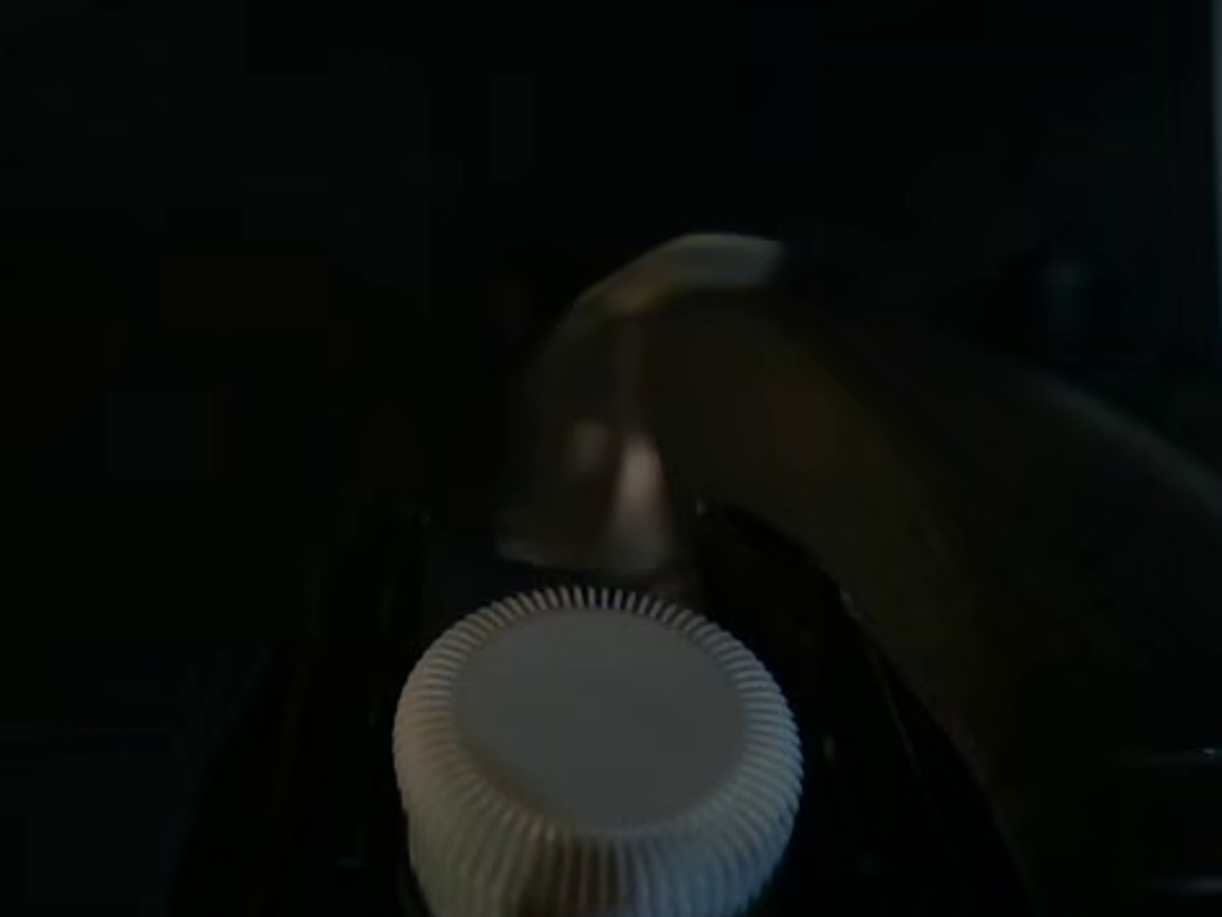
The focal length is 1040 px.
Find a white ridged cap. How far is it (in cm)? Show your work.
Pixel: (598, 751)
Opposite edges: (409, 825), (792, 720)
Size in the image = sqrt((792 - 409)^2 + (825 - 720)^2) = 397 px
Physical size ≈ 2.8 cm
Distance = focal length * physical size / size in the image = 1040 * 2.8 / 397 = 7.3 cm
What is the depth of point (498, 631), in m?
0.080
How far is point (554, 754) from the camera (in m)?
0.069
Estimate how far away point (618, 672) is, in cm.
7.6
